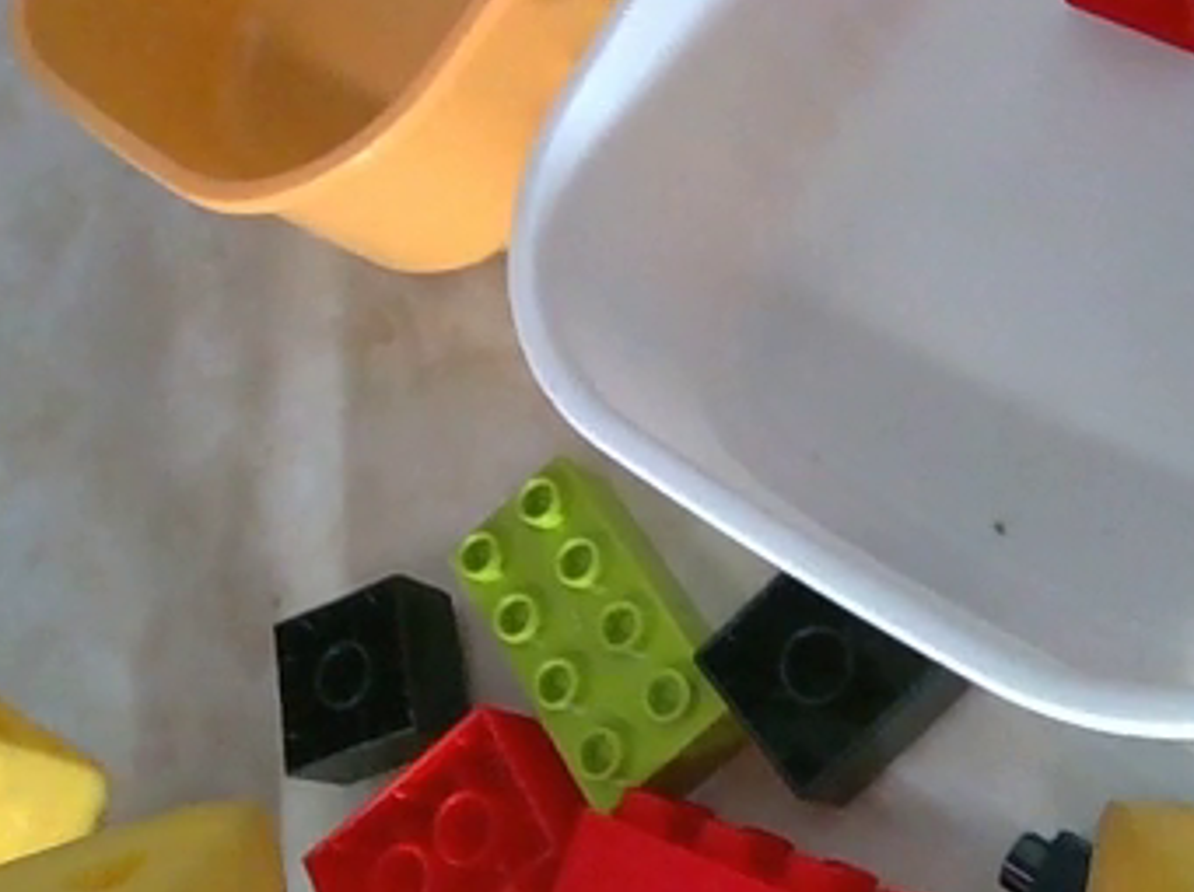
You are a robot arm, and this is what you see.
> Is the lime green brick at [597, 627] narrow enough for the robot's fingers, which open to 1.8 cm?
Nope.
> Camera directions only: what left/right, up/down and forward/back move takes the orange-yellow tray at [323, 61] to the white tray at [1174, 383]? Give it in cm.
right 18.2, down 8.4, back 13.4
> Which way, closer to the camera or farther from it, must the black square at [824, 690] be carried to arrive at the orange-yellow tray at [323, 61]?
farther
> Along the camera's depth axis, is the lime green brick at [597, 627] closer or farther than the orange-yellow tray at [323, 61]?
closer
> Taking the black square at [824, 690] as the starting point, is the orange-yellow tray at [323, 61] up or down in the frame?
up
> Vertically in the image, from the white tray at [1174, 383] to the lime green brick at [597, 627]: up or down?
down
